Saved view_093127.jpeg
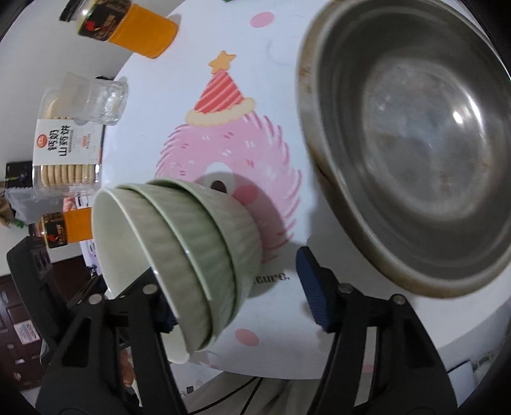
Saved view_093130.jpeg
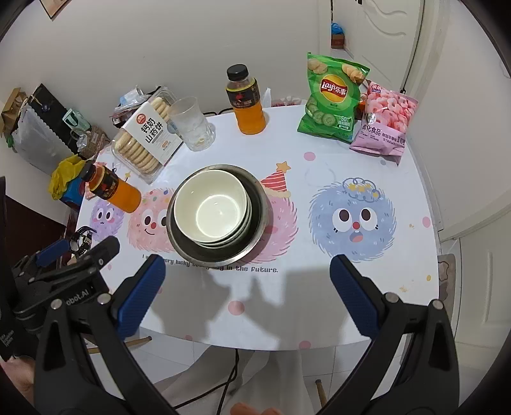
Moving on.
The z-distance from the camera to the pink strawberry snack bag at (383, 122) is 0.300 meters.
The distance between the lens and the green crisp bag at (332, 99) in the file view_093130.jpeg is 0.323 meters.
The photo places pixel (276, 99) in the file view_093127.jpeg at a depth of 0.136 meters.
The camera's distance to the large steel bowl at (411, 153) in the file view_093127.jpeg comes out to 0.092 meters.
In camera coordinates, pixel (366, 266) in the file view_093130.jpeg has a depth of 0.281 meters.
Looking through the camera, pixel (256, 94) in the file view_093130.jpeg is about 0.347 meters away.
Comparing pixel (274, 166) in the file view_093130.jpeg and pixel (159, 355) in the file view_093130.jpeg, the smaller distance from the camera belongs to pixel (274, 166) in the file view_093130.jpeg.
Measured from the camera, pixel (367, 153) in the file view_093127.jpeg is 0.109 meters away.
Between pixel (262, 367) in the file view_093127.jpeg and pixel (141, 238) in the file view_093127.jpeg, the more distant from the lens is pixel (262, 367) in the file view_093127.jpeg.
